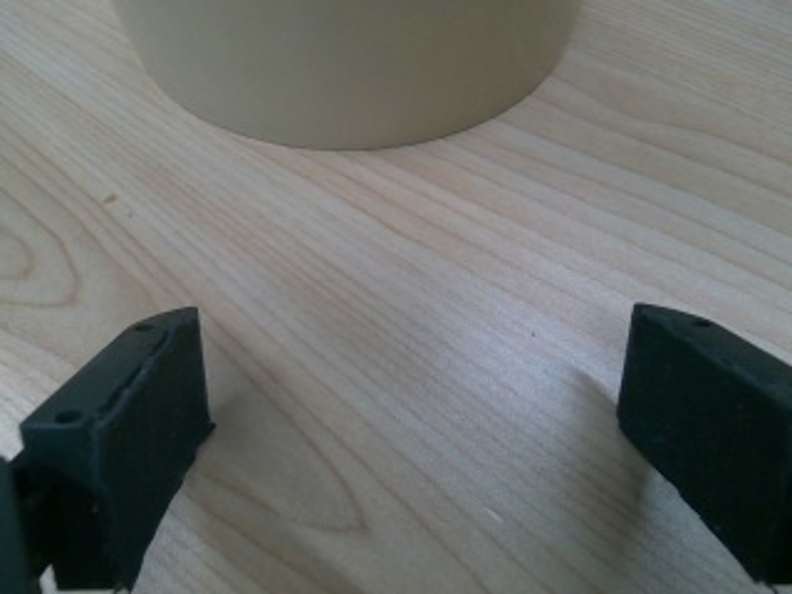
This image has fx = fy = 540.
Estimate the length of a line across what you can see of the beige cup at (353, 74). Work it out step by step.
True size ~ 10.4 cm
Edges: (152, 74), (545, 74)
Size in the image = 545 - 152 = 393 px
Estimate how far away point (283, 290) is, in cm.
11.6
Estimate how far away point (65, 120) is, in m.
0.141
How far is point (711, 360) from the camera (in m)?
0.070
